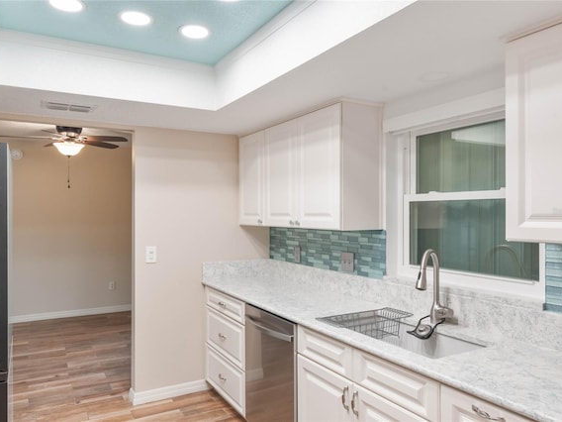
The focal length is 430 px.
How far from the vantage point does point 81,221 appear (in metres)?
5.81

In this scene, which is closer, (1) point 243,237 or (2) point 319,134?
(2) point 319,134

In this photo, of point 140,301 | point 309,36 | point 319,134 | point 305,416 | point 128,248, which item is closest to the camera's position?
point 309,36

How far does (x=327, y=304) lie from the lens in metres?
2.60

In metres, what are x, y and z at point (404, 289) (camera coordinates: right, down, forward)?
(0.69, 0.44, 2.45)

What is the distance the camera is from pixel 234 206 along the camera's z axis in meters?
3.68

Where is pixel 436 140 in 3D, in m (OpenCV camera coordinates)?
(0.88, -0.40, 2.48)

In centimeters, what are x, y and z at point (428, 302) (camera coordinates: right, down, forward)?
(78, 49, 232)

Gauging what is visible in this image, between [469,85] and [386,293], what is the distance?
3.98 ft

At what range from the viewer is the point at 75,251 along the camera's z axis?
5.78 metres

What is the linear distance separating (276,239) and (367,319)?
1.49 metres

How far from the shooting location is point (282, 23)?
206 centimetres

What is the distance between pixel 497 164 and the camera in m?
2.14

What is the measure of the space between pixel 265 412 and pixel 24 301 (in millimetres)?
4310

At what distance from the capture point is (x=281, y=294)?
288 centimetres

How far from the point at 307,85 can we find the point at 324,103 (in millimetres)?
365

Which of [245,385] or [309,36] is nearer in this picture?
[309,36]

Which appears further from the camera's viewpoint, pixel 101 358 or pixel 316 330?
pixel 101 358

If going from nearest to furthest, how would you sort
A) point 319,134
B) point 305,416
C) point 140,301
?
1. point 305,416
2. point 319,134
3. point 140,301

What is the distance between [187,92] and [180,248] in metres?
1.27

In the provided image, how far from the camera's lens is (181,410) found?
3.13 m

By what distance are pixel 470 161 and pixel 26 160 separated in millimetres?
5312

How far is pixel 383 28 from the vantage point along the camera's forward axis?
1.55 meters
